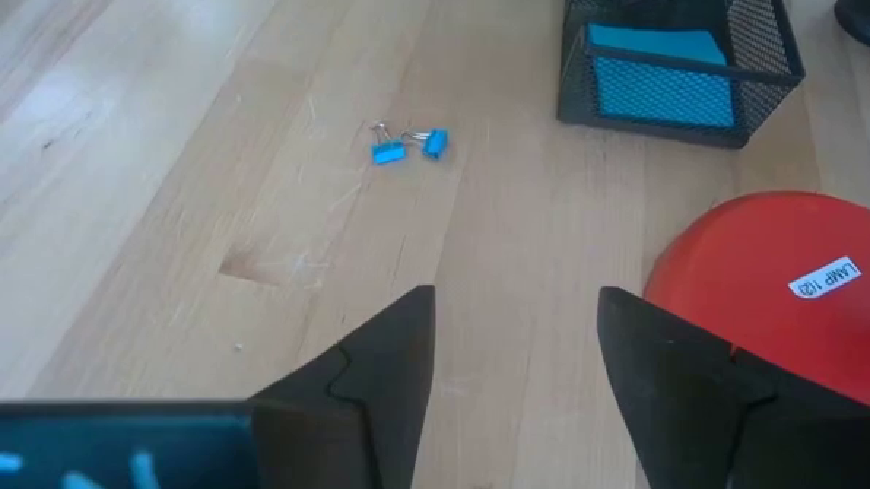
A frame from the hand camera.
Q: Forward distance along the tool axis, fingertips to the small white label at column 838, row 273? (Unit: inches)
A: About 3.4in along the axis.
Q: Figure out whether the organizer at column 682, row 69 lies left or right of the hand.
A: Right, no doubt.
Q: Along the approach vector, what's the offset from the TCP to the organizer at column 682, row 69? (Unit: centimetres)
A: 14.2cm along the approach axis.
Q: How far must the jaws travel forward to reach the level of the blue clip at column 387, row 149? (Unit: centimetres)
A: Something like 14.8cm.
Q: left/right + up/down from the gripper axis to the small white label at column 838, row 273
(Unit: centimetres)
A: To line the gripper up with the small white label at column 838, row 273 in its own frame, it should move 14.7cm right and 2.8cm down.
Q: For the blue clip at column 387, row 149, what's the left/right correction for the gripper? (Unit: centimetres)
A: 4.9cm left to line up with the blue clip at column 387, row 149.
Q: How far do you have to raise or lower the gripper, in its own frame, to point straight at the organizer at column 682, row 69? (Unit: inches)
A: For the arm to point straight at the organizer at column 682, row 69, its up/down shift in the end effector's frame is 2.0in up.
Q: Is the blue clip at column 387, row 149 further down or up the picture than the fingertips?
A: In the picture, the blue clip at column 387, row 149 appears further up.
